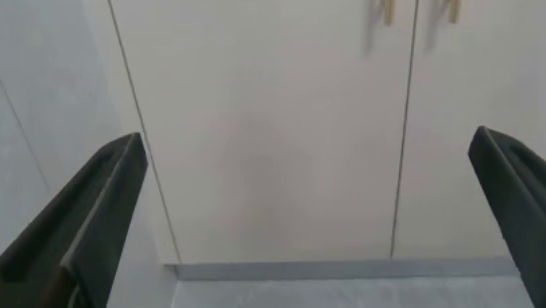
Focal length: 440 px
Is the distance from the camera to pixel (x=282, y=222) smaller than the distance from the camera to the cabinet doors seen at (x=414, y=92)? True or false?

false

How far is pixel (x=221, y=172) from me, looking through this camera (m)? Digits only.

0.720

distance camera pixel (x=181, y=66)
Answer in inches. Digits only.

24.6

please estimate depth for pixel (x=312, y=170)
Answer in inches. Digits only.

28.2

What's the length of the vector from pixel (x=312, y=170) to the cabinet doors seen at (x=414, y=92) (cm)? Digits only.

20.0

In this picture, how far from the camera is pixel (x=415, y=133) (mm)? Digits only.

672

